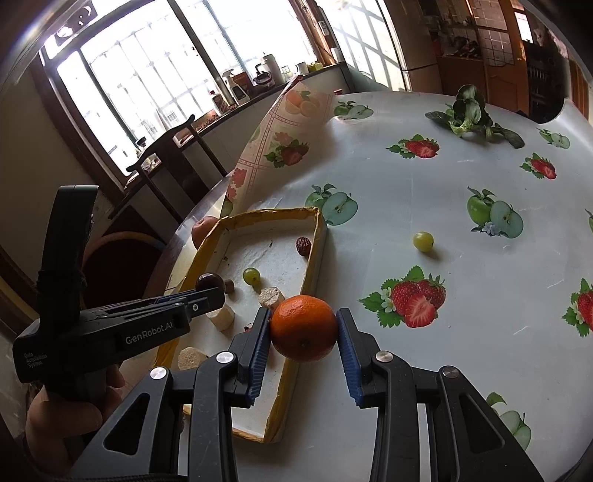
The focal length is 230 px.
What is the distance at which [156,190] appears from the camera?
986 mm

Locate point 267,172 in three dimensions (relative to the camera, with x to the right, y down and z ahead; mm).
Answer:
(-73, -171, 448)

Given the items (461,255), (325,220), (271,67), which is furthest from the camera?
(271,67)

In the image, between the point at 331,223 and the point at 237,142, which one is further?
the point at 237,142

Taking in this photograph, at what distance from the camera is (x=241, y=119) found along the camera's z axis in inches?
45.67

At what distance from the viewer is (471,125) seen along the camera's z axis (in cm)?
27.3

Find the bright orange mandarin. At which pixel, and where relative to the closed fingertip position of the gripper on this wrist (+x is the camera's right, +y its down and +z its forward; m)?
(304, 328), offset (0.000, -0.003, -0.027)

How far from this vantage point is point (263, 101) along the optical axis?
3.852ft

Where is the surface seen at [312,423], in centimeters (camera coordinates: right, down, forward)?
(1.0, 16.2, 17.6)

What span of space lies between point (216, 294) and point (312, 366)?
0.122 meters

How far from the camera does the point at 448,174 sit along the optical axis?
0.918 ft

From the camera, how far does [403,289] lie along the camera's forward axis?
234 mm

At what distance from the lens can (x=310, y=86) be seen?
1284mm

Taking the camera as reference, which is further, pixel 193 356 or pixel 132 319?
pixel 193 356

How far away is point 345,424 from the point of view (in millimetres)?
166

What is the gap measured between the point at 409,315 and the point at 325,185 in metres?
0.250

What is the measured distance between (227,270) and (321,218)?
172 mm

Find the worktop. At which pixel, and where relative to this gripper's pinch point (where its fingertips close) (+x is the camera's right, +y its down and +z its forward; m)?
(463, 297), offset (0.171, 0.008, 0.067)

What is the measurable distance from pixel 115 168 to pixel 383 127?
1.388 m
